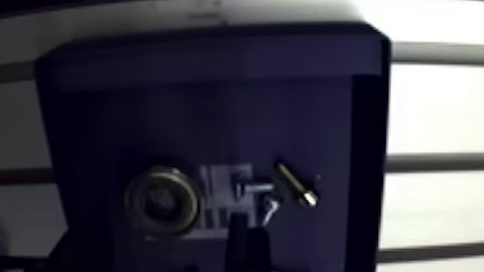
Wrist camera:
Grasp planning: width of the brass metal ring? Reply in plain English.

The width across the brass metal ring works out to 3.3 cm.

